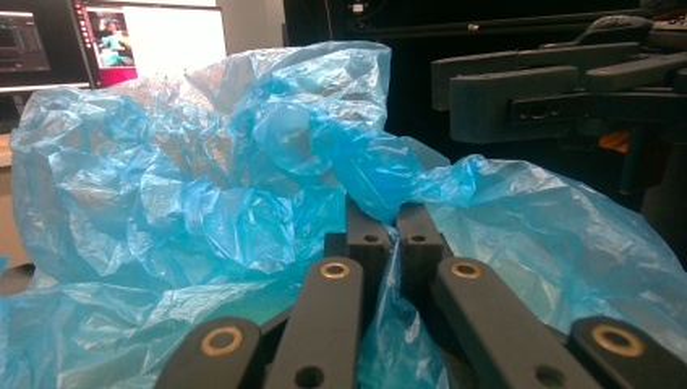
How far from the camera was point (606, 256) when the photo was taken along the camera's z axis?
0.380 feet

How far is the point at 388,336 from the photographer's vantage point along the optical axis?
3.12 inches

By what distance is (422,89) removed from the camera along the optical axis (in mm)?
1353

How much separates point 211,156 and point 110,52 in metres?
1.706

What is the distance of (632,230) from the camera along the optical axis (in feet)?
0.401

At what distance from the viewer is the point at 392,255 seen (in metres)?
0.086

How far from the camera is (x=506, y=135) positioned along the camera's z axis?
0.126 m

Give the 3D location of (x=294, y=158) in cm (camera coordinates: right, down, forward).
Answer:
(-1.9, -1.4, 13.9)

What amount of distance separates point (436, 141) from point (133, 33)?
1376 mm

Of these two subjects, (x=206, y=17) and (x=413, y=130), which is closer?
(x=413, y=130)

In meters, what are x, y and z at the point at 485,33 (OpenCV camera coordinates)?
(0.438, -0.494, 1.072)

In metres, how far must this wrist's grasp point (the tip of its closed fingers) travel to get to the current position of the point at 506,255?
0.049

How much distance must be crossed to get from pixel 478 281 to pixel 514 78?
81 millimetres

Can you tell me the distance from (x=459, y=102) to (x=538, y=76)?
0.028m

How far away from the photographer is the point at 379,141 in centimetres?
10.2

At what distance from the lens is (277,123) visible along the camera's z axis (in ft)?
0.476

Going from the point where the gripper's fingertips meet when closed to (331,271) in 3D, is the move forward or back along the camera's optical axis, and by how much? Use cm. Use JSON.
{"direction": "back", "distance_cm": 3.7}

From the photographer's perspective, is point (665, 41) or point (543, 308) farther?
point (665, 41)

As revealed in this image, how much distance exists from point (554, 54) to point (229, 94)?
160mm

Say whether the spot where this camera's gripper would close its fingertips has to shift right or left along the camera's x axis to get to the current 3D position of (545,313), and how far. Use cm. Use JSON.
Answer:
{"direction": "right", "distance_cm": 5.4}

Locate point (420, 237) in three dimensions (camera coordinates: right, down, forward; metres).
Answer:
(0.019, 0.010, 0.084)

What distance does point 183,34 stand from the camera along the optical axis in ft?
5.326

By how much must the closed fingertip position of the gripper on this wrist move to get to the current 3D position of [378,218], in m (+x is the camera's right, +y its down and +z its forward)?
(-0.001, 0.000, -0.015)

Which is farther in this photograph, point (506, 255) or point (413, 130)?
point (413, 130)

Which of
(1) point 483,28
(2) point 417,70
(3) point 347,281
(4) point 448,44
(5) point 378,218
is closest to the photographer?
(3) point 347,281

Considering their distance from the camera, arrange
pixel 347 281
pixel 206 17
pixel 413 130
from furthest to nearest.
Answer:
pixel 206 17
pixel 413 130
pixel 347 281

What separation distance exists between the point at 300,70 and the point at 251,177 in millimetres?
57
